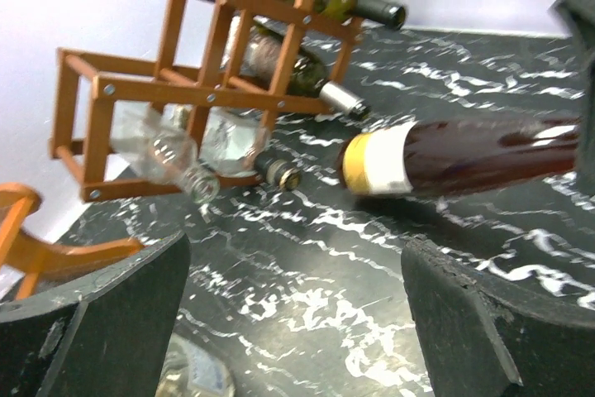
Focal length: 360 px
Prompt: Rotate this picture by 180°. Which side is the dark wine bottle at (468, 156) on relative to the black cap at (279, 173), left or right?
Response: Left.

Prompt: After turning the image 90 degrees counterclockwise, is the black cap at (279, 173) below or above the dark wine bottle at (468, 156)?
Response: Below.

Prompt: Suppose the wine rack at (203, 87) gets bumped rightward in the photo. Does that move it toward the centre?
Response: Yes.

